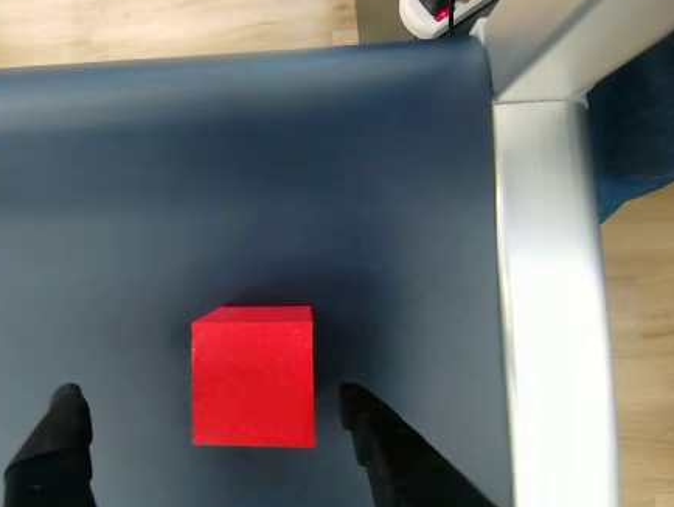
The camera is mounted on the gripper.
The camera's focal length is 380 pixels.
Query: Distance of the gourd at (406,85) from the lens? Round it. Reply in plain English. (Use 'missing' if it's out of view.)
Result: missing
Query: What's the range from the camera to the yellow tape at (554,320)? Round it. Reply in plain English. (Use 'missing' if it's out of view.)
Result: missing
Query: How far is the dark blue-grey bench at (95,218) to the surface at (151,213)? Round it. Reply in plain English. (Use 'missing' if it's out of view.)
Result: 1 in or so.
